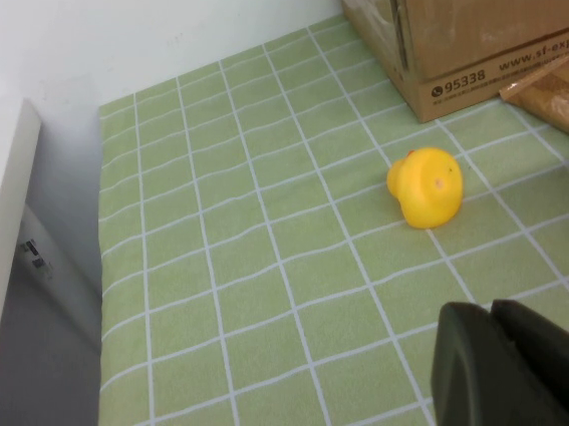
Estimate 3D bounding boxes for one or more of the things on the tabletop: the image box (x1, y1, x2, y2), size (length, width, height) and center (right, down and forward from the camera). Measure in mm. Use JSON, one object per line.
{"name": "yellow rubber duck", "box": [386, 147, 463, 229], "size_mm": [43, 32, 39], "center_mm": [87, -12, 377]}

